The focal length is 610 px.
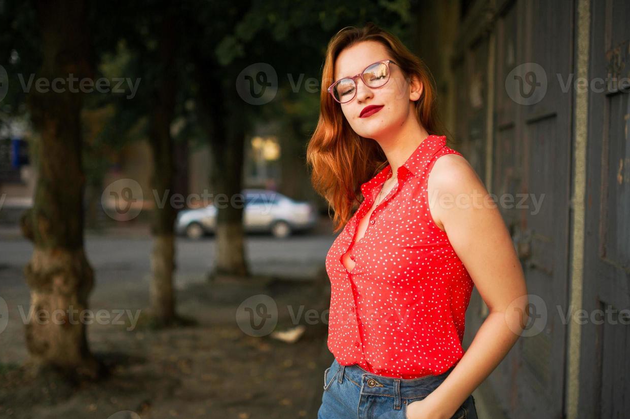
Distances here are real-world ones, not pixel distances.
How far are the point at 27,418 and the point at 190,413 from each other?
1295 millimetres

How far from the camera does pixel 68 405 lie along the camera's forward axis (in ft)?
16.5

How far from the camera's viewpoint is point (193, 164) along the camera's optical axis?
98.5 feet

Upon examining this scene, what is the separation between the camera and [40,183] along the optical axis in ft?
17.5

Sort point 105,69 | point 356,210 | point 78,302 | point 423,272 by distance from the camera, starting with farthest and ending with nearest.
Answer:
point 105,69 > point 78,302 > point 356,210 > point 423,272

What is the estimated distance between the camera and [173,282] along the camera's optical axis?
8.62 meters

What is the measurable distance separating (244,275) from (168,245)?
3765 mm

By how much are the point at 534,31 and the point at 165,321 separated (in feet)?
20.9

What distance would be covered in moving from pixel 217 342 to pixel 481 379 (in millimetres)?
6591

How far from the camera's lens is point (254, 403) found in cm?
560

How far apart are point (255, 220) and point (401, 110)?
20.7m

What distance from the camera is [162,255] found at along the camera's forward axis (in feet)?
27.7

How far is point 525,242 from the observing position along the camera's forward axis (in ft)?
12.5

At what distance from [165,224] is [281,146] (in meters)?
21.4

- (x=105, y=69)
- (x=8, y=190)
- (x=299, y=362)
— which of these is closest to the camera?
(x=299, y=362)

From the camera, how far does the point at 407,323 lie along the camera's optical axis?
1651mm

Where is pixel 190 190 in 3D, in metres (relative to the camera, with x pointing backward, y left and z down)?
(-29.89, 6.12, -0.95)

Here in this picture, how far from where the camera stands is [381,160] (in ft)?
7.23

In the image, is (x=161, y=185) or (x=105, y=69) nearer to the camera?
(x=161, y=185)

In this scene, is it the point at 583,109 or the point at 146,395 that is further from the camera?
the point at 146,395

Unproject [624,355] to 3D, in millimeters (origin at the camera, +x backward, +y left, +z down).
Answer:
(-2216, -1102, 521)

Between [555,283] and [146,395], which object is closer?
[555,283]

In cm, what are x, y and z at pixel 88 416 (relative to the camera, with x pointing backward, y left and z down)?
(-486, 183, 167)
